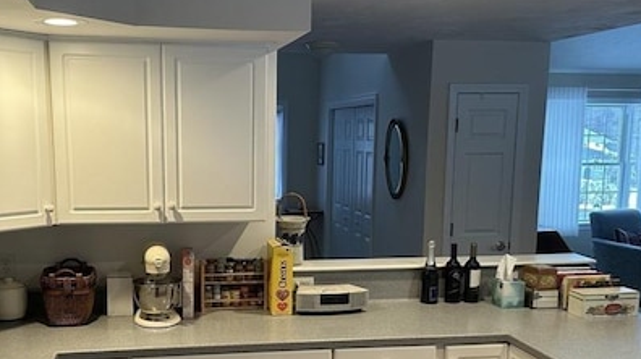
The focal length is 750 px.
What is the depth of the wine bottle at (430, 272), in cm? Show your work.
Edges: (432, 240), (429, 304)
True span: about 29.6 cm
Apparent span = sqrt((432 - 429)^2 + (304 - 240)^2) = 64 px
Distance from the camera = focal length * true span / apparent span = 750 * 29.6 / 64 = 346.9 cm
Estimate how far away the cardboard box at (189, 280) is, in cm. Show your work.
Edges: (188, 248), (187, 320)
True span: about 29.8 cm
Apparent span = sqrt((188 - 187)^2 + (320 - 248)^2) = 72 px
Distance from the camera = focal length * true span / apparent span = 750 * 29.8 / 72 = 310.4 cm
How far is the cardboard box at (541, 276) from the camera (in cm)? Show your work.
Edges: (519, 278), (558, 278)
True span: about 17.4 cm
Apparent span = 558 - 519 = 39 px
Distance from the camera = focal length * true span / apparent span = 750 * 17.4 / 39 = 334.6 cm
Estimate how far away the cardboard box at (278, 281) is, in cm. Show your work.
Edges: (280, 240), (279, 315)
True span: about 32.3 cm
Apparent span = sqrt((280 - 279)^2 + (315 - 240)^2) = 75 px
Distance from the camera = focal length * true span / apparent span = 750 * 32.3 / 75 = 323.0 cm
